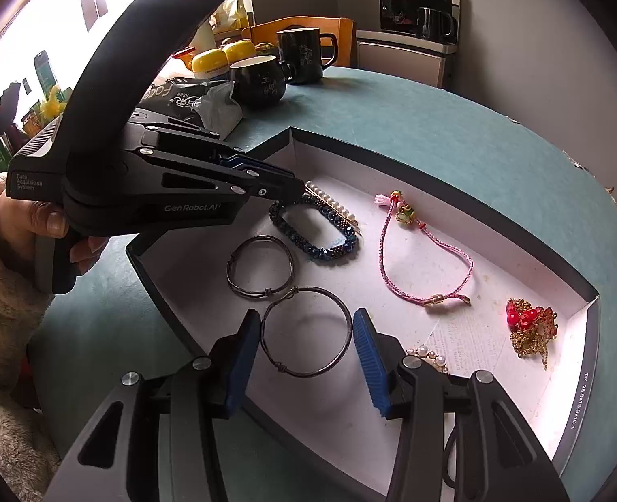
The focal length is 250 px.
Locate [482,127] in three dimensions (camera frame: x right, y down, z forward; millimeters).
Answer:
(269, -191, 281)

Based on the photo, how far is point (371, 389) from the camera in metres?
0.08

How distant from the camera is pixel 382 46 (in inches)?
28.98

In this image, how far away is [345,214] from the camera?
18.0cm

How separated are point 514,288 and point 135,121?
273 millimetres

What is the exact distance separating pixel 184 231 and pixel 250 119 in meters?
0.23

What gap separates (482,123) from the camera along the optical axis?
29.1cm

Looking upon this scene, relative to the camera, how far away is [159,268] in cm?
16.3

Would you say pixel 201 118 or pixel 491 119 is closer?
pixel 201 118

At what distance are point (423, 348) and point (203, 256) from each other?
15.9cm

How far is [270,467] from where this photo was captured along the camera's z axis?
0.09m

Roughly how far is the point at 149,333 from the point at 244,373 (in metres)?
0.10

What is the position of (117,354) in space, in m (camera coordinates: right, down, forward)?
(-0.140, 0.075, 0.131)

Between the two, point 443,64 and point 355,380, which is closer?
point 355,380

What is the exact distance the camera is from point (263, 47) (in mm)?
518

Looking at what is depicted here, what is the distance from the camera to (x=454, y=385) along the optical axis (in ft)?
0.22

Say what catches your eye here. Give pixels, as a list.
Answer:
- pearl clip [430, 357]
- red-and-gold charm [529, 326]
- pink cord bracelet [389, 282]
- thin wire bangle [308, 373]

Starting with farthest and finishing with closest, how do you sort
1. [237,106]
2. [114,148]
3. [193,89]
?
[237,106] → [193,89] → [114,148]
